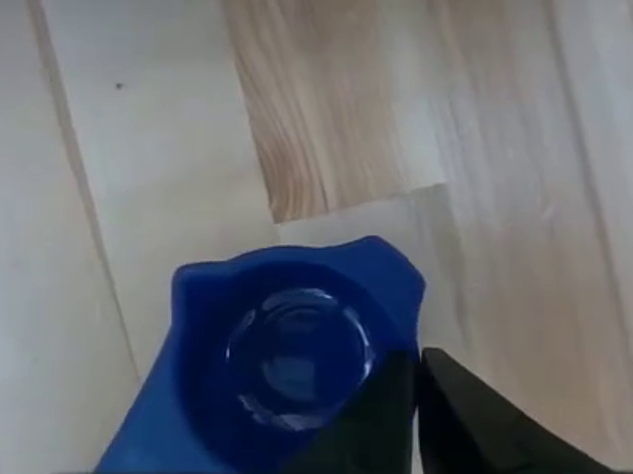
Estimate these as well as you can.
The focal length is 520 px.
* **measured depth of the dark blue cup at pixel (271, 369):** 4.9 inches
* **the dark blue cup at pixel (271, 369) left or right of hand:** left
